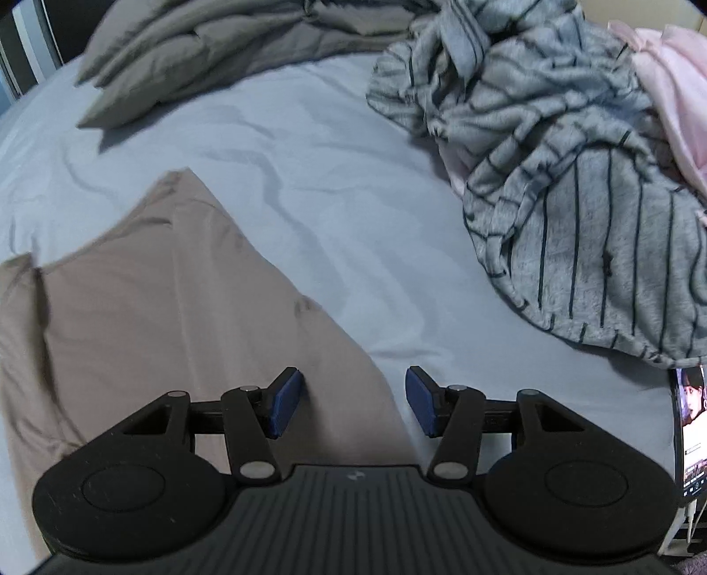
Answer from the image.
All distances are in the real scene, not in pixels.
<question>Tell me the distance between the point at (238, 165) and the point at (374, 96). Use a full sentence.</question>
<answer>Going straight from the point at (238, 165) to the point at (374, 96) covers 171 mm.</answer>
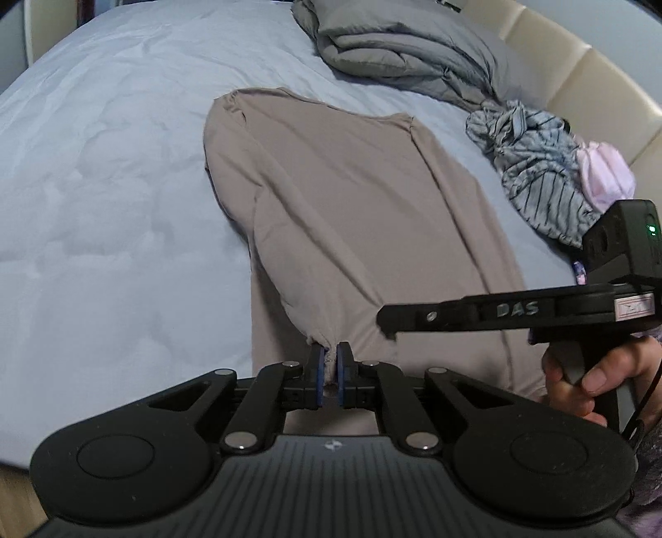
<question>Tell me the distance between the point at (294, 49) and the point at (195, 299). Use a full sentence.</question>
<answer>Going straight from the point at (294, 49) to the point at (195, 299) covers 712 mm.</answer>
